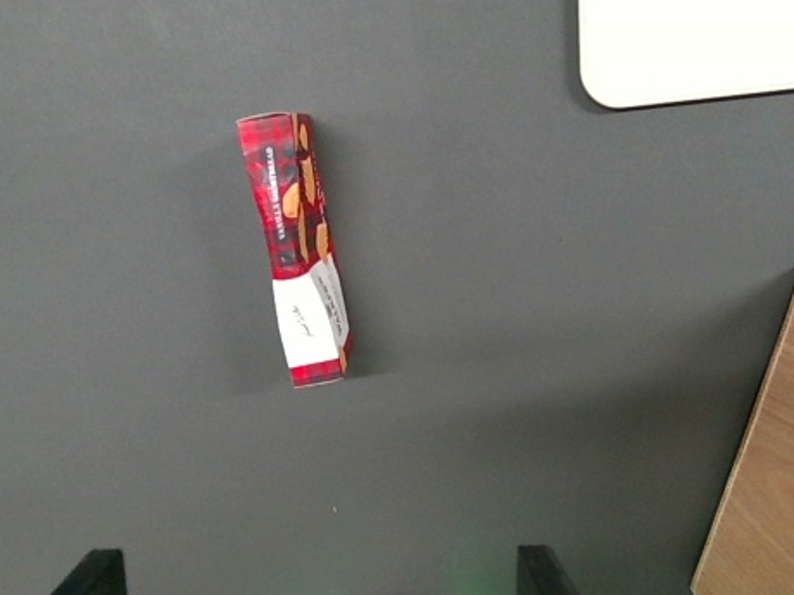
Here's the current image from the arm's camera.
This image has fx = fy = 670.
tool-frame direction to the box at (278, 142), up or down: up
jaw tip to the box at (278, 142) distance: 39.9 centimetres
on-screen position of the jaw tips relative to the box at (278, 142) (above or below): below
